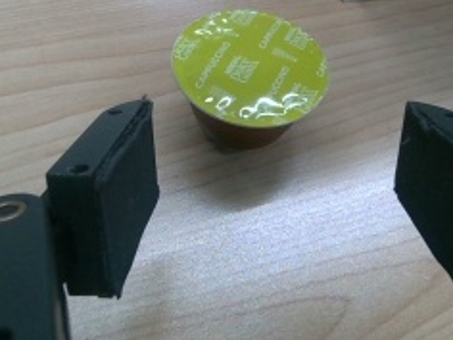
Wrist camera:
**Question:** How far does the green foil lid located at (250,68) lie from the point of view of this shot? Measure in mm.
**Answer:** 137 mm

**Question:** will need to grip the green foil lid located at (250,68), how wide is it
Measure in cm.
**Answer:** 5.2 cm

